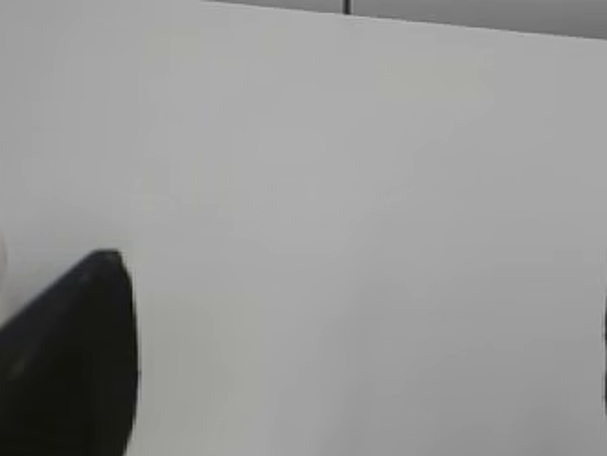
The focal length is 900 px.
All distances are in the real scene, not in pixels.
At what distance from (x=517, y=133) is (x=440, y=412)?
17.9 cm

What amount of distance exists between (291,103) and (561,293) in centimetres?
18.5

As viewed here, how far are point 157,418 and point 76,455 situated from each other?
0.27 metres

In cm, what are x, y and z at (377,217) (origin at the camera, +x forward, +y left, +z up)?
(44.0, -3.6, 0.5)

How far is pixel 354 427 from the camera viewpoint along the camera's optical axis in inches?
14.26

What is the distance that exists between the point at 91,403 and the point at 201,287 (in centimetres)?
30.8

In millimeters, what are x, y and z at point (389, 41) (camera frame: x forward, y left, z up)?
(542, -52, 114)

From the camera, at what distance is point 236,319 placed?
0.40 metres

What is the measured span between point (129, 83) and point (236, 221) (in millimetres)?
128

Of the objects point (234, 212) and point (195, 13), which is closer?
point (234, 212)

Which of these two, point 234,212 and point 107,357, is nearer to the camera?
point 107,357

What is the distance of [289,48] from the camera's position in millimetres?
539

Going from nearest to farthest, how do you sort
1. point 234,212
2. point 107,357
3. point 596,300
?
1. point 107,357
2. point 596,300
3. point 234,212

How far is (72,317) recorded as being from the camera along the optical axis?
101 mm

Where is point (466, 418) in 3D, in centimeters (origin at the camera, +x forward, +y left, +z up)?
(36.3, -6.4, -7.4)

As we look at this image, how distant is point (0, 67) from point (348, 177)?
21.9 cm

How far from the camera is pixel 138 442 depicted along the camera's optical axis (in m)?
0.36

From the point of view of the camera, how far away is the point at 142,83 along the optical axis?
517mm

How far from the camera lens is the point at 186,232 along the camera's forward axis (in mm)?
437

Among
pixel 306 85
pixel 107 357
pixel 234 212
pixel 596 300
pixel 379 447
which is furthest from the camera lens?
pixel 306 85

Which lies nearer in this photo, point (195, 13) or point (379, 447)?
point (379, 447)

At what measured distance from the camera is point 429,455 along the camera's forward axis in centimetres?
35.3

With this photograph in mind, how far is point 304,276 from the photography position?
0.42 m
